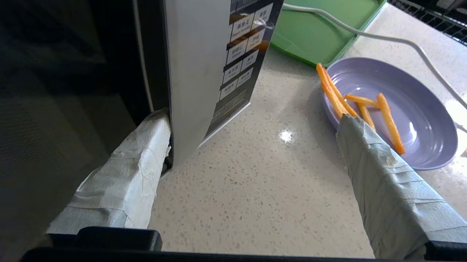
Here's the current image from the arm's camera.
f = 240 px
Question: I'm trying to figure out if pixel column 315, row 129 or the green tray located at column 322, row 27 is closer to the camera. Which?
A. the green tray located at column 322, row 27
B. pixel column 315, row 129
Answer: B

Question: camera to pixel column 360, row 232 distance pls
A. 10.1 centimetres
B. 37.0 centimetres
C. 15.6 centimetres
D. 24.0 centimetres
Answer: D

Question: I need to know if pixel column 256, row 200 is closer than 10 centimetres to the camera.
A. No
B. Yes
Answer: A

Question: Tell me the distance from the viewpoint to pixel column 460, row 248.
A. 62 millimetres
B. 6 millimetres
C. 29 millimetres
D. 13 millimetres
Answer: A

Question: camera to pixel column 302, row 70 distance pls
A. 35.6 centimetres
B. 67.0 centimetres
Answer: A

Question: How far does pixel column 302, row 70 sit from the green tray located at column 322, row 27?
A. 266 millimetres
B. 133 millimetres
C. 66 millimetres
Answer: B

